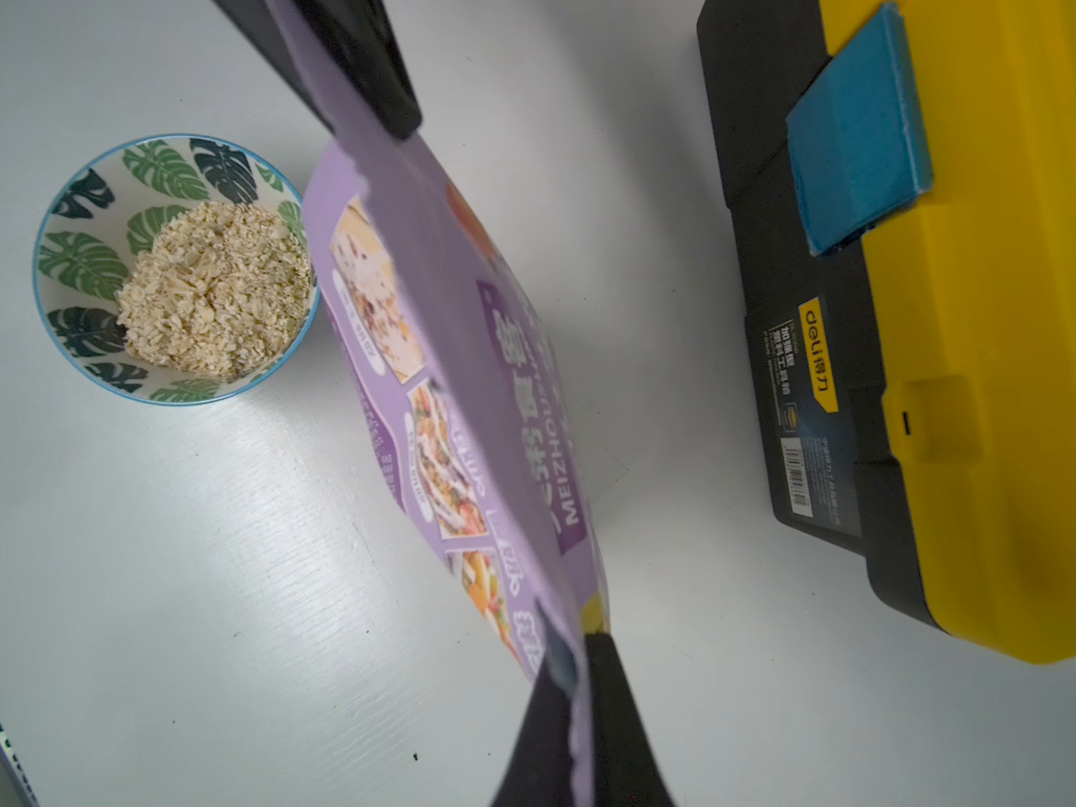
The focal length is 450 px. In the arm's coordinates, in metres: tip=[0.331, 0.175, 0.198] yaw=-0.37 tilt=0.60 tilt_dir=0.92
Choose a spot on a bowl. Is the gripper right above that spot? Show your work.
Bowl: pixel (152, 177)
Spot straight below the gripper: (522, 519)
Offset right in the picture ~ -0.190 m
Offset up in the picture ~ 0.163 m
Picture right, in the arm's axes = (cos(yaw), sin(yaw)) = (cos(-0.37), sin(-0.37)) = (0.932, -0.362)
Picture up, in the arm's axes = (-sin(yaw), cos(yaw)) = (0.362, 0.932)
Move = offset right * picture right + offset up * picture up = -0.190 * (0.932, -0.362) + 0.163 * (0.362, 0.932) = (-0.118, 0.221) m
Goal = tip + move = (0.331, 0.175) + (-0.118, 0.221) = (0.213, 0.396) m
Length of the move = sqrt((-0.118)**2 + 0.221**2) = 0.251 m
Lined up (within 0.02 m)? 0.251 >= 0.02, so no
